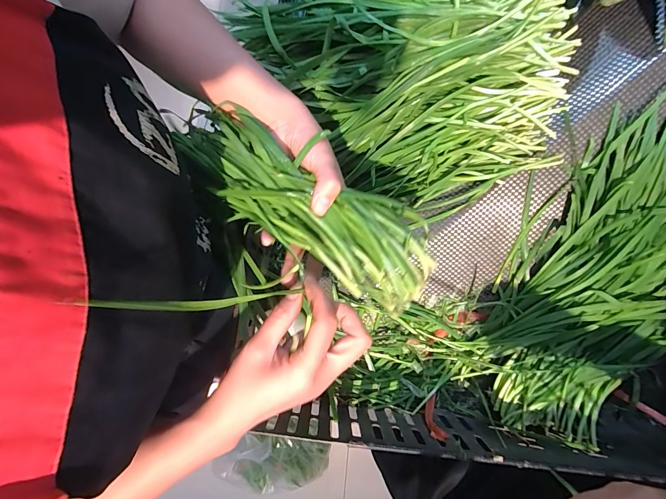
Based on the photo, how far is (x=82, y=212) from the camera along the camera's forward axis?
0.177 metres

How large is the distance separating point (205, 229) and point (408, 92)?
0.865 feet

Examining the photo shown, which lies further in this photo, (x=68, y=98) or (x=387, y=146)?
(x=387, y=146)

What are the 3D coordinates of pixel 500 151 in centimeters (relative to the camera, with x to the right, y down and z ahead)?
(20.1, -11.8, 39.0)

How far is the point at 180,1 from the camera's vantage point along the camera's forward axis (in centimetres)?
30.7

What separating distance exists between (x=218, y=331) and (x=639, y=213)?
509 mm

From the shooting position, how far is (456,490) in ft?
1.919

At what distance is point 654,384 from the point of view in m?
0.487

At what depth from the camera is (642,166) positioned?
380 millimetres

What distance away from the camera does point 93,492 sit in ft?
0.649

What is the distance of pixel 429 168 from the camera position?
407 millimetres

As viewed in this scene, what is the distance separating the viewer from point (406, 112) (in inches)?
14.78

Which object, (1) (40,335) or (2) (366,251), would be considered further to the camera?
(2) (366,251)

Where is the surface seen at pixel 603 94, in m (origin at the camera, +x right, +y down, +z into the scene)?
(0.315, -0.181, 0.378)

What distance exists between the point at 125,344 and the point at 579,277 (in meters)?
0.475

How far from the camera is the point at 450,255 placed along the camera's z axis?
1.450 ft

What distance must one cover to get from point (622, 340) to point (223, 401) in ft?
1.581

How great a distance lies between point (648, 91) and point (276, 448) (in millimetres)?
1098

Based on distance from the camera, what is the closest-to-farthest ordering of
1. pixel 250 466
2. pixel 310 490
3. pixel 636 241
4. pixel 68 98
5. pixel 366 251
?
pixel 68 98
pixel 366 251
pixel 636 241
pixel 250 466
pixel 310 490

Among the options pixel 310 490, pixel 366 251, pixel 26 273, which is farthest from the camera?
pixel 310 490

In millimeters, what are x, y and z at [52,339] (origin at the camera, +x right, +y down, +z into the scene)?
(-139, 45, 161)

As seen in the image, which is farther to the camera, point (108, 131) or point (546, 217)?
point (546, 217)

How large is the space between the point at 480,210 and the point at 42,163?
42.0 cm
